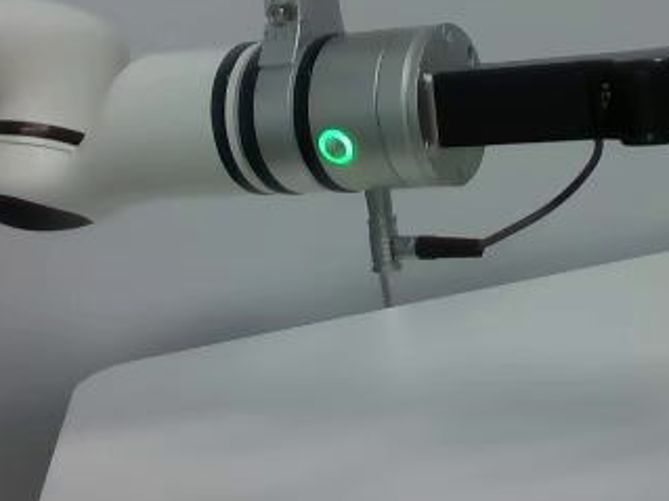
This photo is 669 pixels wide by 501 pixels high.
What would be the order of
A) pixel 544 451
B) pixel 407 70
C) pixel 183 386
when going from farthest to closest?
1. pixel 183 386
2. pixel 544 451
3. pixel 407 70

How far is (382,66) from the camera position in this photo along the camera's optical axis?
1.460 feet

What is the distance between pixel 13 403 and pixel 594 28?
419 millimetres

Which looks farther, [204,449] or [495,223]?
[495,223]

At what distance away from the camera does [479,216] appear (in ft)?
2.64

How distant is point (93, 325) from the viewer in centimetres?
78.7

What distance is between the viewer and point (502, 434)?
0.61 meters

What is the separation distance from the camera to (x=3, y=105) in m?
0.49

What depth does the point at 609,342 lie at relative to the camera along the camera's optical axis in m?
0.69

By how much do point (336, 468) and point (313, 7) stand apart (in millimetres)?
236

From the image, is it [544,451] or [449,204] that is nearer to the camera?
[544,451]

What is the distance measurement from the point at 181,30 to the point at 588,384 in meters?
0.32

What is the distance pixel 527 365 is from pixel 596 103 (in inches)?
11.17

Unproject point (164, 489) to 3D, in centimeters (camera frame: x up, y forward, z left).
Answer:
(-11.2, 62.1, 7.9)

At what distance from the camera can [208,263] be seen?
0.79 meters

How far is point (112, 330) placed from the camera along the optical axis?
78.9cm

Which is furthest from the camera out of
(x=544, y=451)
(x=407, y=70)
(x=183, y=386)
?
(x=183, y=386)

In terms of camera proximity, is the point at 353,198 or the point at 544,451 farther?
the point at 353,198

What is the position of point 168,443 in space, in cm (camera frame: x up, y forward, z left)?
(-9.8, 66.8, 8.3)

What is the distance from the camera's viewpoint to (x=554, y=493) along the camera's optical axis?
0.55 meters

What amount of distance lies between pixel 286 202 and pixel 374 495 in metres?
0.26

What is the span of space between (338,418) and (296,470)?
0.05m

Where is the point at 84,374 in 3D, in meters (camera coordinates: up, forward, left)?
(-0.074, 0.793, 0.149)
